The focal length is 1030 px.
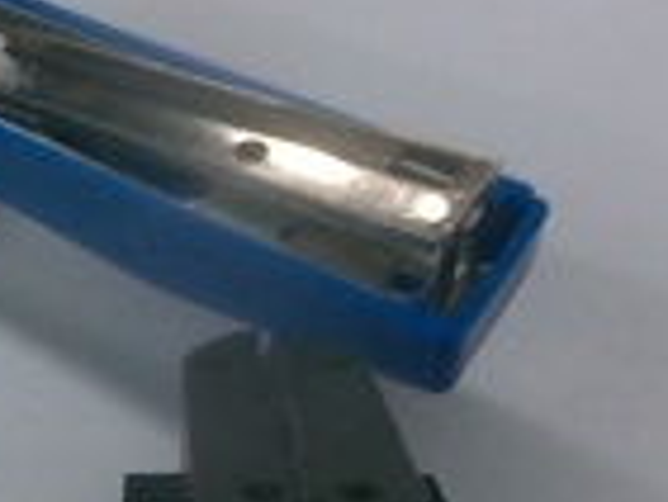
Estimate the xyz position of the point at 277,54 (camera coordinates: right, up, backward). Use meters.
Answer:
(-0.011, 0.035, -0.188)

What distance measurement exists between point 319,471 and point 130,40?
0.077 metres

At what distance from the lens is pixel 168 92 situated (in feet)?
0.414

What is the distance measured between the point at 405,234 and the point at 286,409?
0.028 m

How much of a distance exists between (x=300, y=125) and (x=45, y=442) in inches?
2.15

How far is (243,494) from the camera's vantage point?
0.247 feet

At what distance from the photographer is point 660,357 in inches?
5.88

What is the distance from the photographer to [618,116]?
0.596 feet

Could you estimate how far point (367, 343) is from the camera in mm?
110

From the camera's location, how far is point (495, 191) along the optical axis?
0.113 metres

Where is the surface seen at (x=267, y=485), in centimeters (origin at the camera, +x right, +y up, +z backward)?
(-0.5, -1.8, -7.6)

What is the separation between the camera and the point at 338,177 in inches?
4.47

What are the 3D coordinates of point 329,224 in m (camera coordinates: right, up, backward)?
(-0.001, 0.003, -0.111)

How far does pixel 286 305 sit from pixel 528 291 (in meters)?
0.054

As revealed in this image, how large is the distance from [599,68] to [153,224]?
99 millimetres

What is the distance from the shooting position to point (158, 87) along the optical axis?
127mm

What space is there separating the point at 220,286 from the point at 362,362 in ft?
0.070

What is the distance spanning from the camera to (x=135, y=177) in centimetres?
12.3
